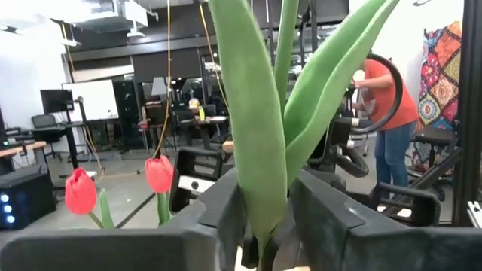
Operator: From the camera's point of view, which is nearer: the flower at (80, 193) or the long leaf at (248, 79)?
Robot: long leaf
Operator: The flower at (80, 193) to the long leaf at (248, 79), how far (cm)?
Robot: 27.7
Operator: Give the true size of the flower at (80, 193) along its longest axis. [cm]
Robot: 5.1
